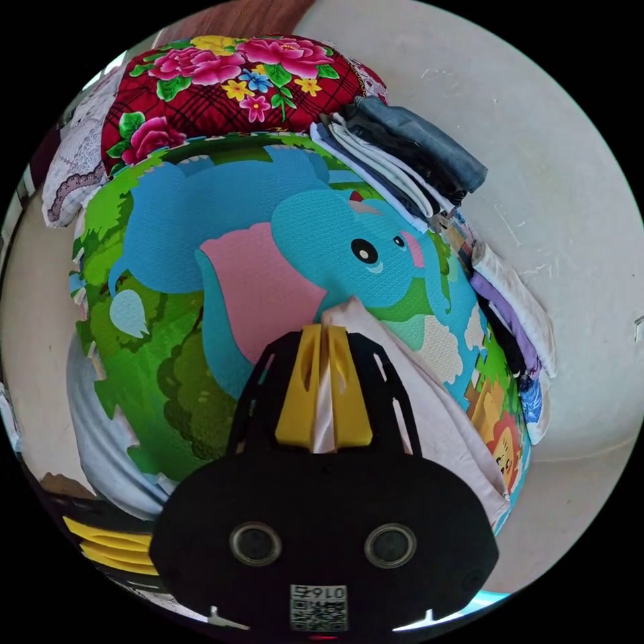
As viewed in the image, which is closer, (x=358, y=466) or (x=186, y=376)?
(x=358, y=466)

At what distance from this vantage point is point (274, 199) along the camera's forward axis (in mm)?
247

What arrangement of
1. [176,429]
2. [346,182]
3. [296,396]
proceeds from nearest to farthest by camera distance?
[296,396], [176,429], [346,182]

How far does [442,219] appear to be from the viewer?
356mm

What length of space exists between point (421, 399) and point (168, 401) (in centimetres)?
30.6

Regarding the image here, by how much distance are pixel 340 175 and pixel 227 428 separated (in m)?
0.490

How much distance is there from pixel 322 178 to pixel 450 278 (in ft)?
1.174

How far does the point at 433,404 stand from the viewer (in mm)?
237

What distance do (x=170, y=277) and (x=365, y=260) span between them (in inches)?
10.42

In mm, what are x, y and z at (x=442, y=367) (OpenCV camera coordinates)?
(198, 67, 280)

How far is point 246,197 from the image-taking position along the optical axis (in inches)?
9.01

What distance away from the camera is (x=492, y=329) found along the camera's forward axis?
16.08 inches

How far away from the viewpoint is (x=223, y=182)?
21.9 centimetres

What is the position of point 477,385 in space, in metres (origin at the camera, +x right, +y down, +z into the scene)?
(0.322, 0.121, 0.312)

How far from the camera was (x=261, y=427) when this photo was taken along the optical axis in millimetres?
61

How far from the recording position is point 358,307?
231 millimetres

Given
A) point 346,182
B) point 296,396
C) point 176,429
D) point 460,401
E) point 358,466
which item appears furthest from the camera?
point 346,182

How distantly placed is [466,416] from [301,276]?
35.7 cm

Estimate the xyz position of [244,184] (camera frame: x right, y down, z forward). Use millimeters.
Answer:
(-130, -230, 234)

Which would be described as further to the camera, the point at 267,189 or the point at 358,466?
the point at 267,189

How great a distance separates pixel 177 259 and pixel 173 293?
45mm

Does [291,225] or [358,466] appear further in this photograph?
[291,225]

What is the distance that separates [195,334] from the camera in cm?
16.5
